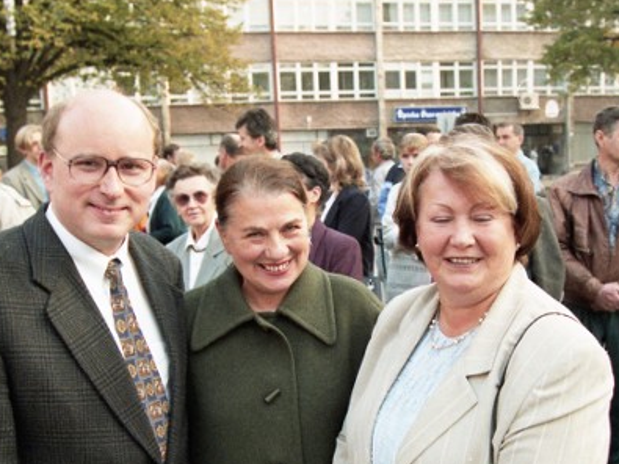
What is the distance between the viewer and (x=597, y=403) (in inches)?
63.0

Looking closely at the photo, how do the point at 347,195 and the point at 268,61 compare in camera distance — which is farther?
the point at 268,61

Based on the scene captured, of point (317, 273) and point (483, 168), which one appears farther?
point (317, 273)

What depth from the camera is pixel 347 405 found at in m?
2.13

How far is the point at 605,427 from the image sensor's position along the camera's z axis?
63.5 inches

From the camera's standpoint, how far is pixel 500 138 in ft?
19.0

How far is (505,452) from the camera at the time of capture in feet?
5.22

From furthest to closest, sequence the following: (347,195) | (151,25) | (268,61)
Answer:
(268,61)
(151,25)
(347,195)

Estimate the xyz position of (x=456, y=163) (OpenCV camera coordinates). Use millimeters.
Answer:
(360, -164, 1827)

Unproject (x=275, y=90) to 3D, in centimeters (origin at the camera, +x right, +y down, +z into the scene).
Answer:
(-165, -696, 3789)

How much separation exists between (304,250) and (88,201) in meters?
0.65

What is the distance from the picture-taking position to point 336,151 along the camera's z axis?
6.42m

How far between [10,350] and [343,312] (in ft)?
3.10

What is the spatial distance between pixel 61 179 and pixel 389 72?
38603 mm

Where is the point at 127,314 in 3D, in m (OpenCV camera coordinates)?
(-0.49, 0.23, 2.05)

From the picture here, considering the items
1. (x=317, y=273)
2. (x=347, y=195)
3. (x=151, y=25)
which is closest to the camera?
(x=317, y=273)

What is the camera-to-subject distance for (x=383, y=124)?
39.1 metres

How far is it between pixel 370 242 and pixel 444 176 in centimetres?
419

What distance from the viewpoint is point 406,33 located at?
1564 inches

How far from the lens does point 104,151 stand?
6.32ft

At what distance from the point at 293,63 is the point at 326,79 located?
1.82 metres

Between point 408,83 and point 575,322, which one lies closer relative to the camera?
point 575,322

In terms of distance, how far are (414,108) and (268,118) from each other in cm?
3373
